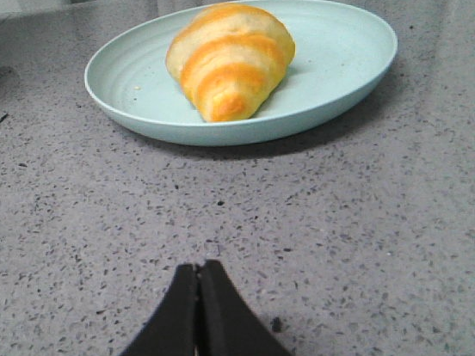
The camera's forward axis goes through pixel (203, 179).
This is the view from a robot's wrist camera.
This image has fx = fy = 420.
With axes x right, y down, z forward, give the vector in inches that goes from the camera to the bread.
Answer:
[0.6, -2.8, 9.6]
